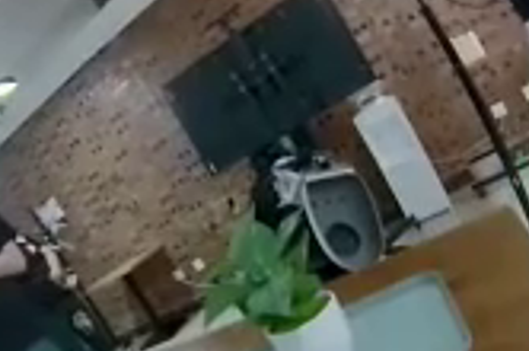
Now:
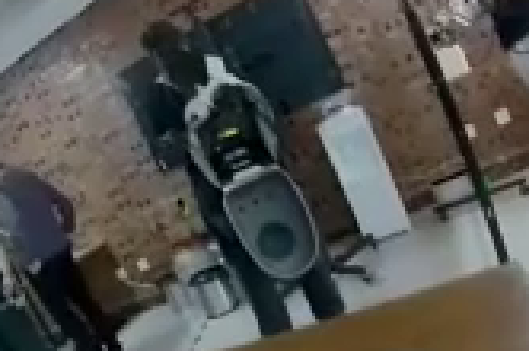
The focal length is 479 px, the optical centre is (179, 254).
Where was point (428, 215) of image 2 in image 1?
[467, 193]
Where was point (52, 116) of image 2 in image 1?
[102, 131]
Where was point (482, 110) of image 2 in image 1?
[511, 87]
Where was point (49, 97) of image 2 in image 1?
[97, 114]
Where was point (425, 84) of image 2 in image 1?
[449, 70]
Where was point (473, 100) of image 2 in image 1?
[500, 79]
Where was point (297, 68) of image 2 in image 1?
[329, 65]
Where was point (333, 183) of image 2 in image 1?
[373, 171]
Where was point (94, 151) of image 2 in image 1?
[143, 161]
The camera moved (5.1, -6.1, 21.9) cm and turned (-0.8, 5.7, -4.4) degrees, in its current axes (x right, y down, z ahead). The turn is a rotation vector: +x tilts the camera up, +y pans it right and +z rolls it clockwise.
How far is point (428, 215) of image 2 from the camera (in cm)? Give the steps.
Same point in image 1: (467, 193)
Lens distortion: too large to triangulate
Depth ≈ 292.7 cm
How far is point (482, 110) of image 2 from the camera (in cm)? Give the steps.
Same point in image 1: (511, 87)
Lens distortion: too large to triangulate
Depth ≈ 284.4 cm
